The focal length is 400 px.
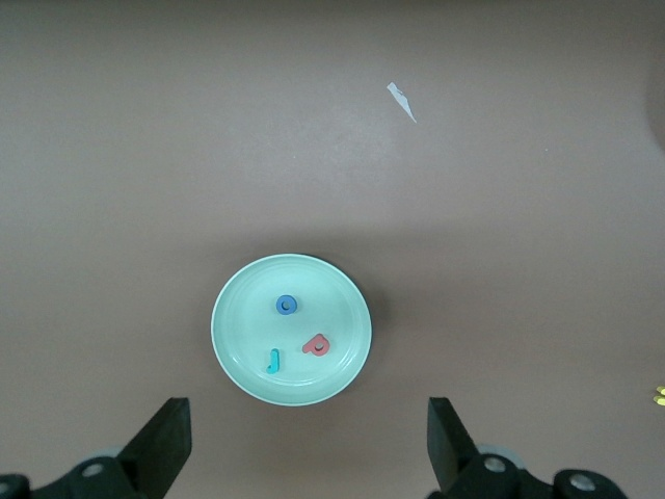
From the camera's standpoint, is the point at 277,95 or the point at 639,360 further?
the point at 639,360

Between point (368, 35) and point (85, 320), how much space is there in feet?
1.640

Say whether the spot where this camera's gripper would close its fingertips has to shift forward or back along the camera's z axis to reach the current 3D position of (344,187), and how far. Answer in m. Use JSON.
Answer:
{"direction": "forward", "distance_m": 0.328}

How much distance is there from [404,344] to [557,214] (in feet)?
0.822

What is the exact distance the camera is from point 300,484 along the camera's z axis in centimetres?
55.5

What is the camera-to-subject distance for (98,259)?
506 mm

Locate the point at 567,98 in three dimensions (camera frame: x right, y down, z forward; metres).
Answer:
(0.276, -0.185, 0.475)

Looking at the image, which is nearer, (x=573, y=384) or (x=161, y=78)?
(x=161, y=78)

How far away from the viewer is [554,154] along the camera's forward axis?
1.591 feet

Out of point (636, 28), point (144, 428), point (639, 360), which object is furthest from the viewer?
point (639, 360)

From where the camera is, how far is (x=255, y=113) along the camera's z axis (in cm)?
47.8

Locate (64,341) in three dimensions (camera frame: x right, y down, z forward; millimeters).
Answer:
(-355, 115, 523)

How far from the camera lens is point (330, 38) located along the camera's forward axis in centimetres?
46.5

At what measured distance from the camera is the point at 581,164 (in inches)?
19.17

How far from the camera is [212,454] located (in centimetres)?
54.8

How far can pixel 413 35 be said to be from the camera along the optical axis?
1.525ft

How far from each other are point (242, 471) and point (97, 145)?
0.466 m

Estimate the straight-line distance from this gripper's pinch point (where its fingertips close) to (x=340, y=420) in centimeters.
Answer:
40.9

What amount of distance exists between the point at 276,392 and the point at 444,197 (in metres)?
0.323

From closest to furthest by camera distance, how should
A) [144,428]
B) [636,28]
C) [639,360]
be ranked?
1. [144,428]
2. [636,28]
3. [639,360]

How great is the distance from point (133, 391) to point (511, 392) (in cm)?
50.4

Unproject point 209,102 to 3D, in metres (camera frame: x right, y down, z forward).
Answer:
(-0.150, -0.180, 0.476)

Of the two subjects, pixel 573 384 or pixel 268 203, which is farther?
pixel 573 384

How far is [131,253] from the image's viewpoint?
0.505m

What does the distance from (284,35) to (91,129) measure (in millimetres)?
256

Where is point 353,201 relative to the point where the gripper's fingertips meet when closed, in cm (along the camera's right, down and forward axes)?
(3.3, -12.7, 33.1)

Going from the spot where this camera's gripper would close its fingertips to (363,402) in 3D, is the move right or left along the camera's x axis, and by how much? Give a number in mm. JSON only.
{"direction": "right", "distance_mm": 47}
